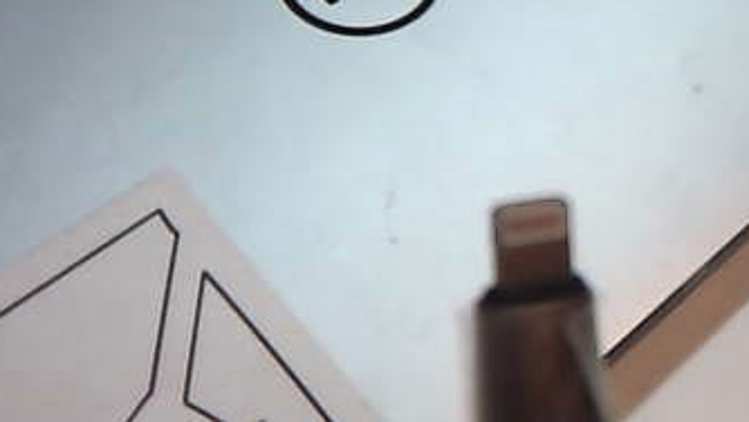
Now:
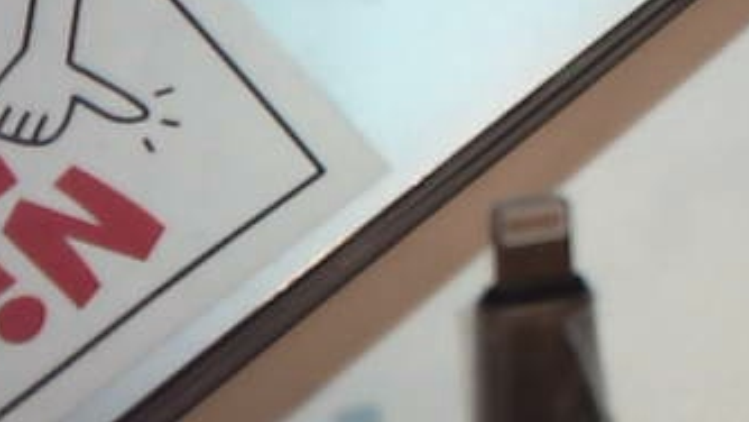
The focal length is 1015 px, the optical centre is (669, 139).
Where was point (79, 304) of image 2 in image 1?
out of view
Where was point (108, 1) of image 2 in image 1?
[215, 347]
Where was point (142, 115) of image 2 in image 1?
out of view
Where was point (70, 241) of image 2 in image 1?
out of view
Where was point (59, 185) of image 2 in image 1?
out of view
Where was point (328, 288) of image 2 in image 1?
out of view
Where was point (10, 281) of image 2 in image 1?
out of view
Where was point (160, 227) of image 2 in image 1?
out of view
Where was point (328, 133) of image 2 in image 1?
out of view
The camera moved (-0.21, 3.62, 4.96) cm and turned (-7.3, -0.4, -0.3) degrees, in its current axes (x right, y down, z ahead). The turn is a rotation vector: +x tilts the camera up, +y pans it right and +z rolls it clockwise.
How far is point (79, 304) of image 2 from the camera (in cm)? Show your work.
Match in image 1: out of view, so can't triangulate
Depth ≈ 14.3 cm
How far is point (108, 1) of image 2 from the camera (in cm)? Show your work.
Match in image 1: (215, 347)
Lens distortion: small
Without the rotation = (215, 347) rotated by (7.3, 0.4, 0.3) degrees = (231, 212)
Disparity in y = 212 - 1 = 211 px
Pixels from centre = 212 - 139 = 73 px
Depth = (focal length × move down - pixels from centre × move ahead) / disparity = (1015 × 3.62 - 73 × 4.96) / 211 = (3674.3 - 362.08) / 211 = 3312.22 / 211 = 15.7 cm
